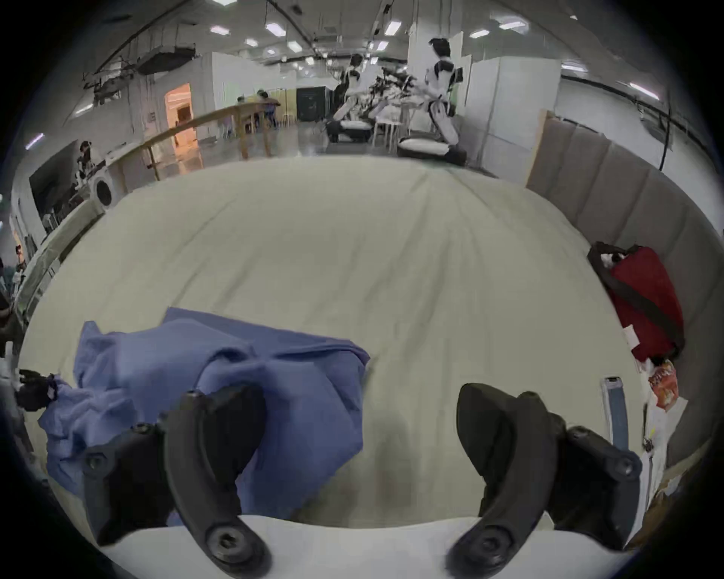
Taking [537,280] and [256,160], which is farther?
[256,160]

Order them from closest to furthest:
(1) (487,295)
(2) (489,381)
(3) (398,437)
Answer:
(3) (398,437) → (2) (489,381) → (1) (487,295)

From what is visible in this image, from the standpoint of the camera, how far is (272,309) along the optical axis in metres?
0.199

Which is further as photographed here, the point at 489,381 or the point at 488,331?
the point at 488,331

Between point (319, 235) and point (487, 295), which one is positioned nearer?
point (487, 295)

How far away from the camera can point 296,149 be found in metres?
2.679

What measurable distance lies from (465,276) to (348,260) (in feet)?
0.481

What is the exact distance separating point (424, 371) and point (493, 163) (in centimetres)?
300.6

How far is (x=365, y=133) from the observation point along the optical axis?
106.46 inches

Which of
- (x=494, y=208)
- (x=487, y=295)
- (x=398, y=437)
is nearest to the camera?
(x=398, y=437)

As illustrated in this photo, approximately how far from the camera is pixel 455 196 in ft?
1.442

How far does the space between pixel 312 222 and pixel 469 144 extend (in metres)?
3.385

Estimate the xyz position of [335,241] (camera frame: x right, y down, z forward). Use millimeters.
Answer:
(-36, -65, 282)

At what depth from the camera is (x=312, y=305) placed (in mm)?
206

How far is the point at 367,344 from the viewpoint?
181 millimetres

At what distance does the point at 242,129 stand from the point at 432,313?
5.757 ft

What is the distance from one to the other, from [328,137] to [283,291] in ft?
11.697

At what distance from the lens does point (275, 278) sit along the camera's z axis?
22.8 centimetres

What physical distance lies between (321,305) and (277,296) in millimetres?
49

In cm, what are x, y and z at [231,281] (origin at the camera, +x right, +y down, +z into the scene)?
(-15.3, -1.0, 22.1)

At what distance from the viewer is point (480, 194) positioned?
0.477 meters

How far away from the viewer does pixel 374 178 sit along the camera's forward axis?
48.1 cm

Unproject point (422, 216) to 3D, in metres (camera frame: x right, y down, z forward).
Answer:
(0.105, -0.126, 0.348)
